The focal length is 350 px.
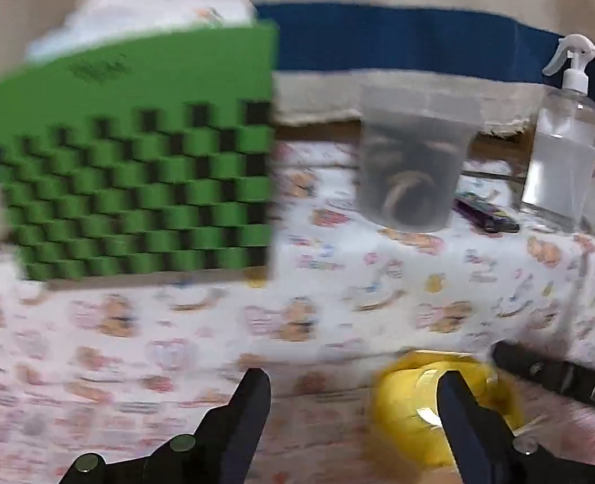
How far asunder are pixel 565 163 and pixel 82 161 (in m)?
0.39

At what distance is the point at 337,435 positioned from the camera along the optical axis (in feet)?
0.78

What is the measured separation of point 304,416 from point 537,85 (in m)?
0.39

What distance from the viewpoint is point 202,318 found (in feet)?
0.75

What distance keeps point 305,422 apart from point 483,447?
211mm

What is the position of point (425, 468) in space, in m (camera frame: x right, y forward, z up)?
(0.074, 0.167, -0.137)

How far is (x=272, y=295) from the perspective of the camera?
230 mm

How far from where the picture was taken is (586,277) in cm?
25.0

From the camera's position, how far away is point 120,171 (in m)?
0.16

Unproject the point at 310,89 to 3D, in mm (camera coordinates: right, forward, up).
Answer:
(7, 274, 129)

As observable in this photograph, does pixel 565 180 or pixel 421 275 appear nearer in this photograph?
pixel 421 275

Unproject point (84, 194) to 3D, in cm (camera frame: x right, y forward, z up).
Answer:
(-11.7, 16.4, 2.9)

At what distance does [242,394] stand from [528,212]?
33.6 cm

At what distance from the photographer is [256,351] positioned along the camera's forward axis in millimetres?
245

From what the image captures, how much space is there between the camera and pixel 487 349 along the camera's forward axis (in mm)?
286

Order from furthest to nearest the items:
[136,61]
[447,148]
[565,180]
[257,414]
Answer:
[565,180]
[447,148]
[136,61]
[257,414]

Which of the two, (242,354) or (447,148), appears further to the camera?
(242,354)

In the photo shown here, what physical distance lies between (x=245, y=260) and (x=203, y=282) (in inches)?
1.70

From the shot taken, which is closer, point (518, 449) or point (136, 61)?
point (518, 449)

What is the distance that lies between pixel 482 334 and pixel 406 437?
13.8 cm

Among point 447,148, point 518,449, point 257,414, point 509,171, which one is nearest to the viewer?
point 518,449

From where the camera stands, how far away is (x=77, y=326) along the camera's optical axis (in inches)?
8.53

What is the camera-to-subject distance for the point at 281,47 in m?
0.25
